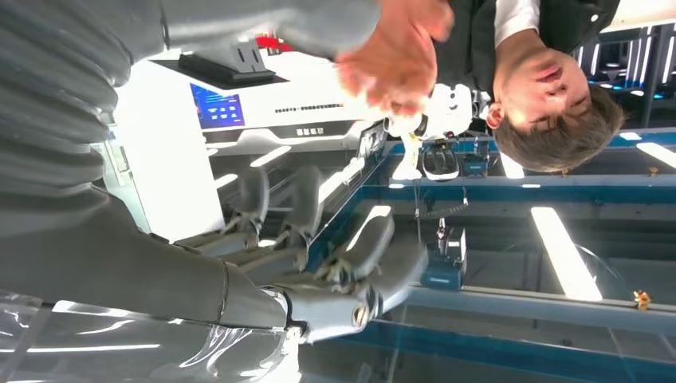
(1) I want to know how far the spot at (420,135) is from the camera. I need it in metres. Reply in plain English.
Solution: The range from the camera to the spot at (420,135) is 1.924 m.
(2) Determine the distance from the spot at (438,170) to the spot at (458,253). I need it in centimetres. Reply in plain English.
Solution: The 3D distance between the spot at (438,170) and the spot at (458,253) comes to 51.9 cm.
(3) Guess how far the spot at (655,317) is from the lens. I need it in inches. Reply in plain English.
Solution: The camera sees the spot at (655,317) at a depth of 73.6 in.
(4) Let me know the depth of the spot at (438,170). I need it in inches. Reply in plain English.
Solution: The range from the camera to the spot at (438,170) is 80.5 in.
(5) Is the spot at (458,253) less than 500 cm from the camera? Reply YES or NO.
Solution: YES
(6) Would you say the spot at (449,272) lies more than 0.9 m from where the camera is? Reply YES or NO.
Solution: YES
